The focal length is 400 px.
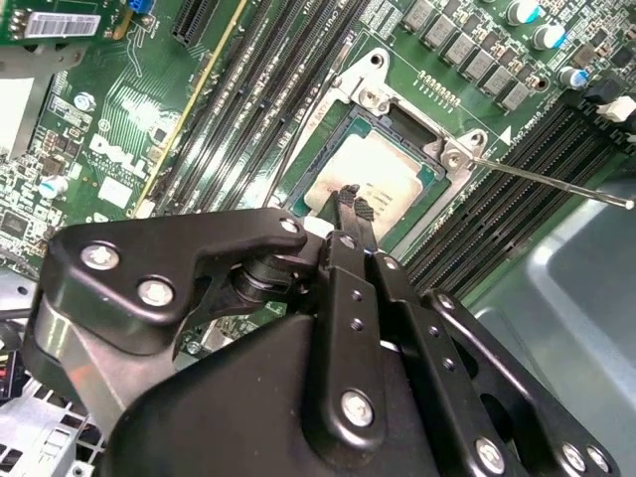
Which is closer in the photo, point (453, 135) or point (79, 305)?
point (79, 305)

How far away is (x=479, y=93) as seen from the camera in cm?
16.4

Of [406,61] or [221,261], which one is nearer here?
[221,261]

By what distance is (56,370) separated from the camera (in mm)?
75

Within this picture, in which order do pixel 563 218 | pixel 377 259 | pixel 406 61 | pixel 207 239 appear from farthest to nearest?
pixel 563 218
pixel 406 61
pixel 377 259
pixel 207 239

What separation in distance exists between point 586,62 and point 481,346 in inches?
5.00

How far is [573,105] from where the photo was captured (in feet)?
0.508

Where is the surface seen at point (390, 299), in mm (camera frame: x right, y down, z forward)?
(21, 18, 111)

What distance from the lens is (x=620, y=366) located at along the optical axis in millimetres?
138

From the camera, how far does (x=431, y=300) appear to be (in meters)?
0.121

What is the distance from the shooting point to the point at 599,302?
15.9 centimetres

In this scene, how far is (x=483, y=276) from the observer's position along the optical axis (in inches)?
8.00

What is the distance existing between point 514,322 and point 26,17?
0.211 metres

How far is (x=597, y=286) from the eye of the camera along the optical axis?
0.535 ft

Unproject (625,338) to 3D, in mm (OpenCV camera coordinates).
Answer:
(113, 38, 143)

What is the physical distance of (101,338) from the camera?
68mm

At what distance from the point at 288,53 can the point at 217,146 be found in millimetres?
49

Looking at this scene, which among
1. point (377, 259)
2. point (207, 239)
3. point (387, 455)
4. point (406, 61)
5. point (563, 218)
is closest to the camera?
point (387, 455)

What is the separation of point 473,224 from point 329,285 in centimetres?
12.0

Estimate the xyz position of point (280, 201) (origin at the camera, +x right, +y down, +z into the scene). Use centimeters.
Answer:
(-1.7, -1.6, 18.4)

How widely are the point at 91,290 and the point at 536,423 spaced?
0.097 metres

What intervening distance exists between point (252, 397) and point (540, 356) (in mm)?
148

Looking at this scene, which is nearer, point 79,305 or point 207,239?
point 79,305
